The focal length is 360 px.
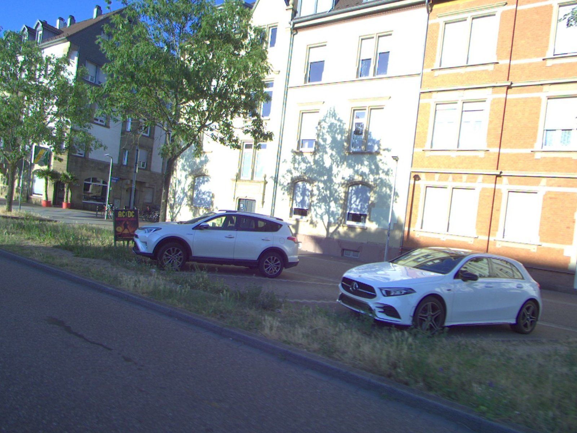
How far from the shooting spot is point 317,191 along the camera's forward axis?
1888 cm

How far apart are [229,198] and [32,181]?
26346 mm

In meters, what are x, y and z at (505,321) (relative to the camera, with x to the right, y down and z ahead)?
(4.04, 1.87, 6.49)

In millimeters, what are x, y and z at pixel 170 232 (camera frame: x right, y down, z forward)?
(-2891, 395, 8825)

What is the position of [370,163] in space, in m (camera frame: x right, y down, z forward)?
(4.02, -2.49, 17.45)

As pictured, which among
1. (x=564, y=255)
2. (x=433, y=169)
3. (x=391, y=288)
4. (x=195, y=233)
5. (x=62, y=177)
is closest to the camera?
(x=391, y=288)

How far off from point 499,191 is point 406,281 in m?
11.3

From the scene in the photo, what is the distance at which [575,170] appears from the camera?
1317cm

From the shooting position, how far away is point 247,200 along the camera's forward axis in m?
21.2

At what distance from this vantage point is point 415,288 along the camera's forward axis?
18.2ft

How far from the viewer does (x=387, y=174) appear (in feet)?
55.6

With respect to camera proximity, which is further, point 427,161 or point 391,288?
point 427,161

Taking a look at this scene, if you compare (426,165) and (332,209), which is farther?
(332,209)

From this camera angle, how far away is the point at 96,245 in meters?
11.3

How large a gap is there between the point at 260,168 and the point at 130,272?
14048mm

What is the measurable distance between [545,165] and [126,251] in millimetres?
15315

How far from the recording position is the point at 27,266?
7446 mm

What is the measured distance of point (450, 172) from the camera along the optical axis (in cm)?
1521

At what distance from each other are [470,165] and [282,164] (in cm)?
957

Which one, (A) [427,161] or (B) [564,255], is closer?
(B) [564,255]

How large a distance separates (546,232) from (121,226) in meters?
15.1

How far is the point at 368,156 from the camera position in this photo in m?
17.5

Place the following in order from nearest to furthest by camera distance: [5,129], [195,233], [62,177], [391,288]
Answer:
[391,288]
[195,233]
[5,129]
[62,177]
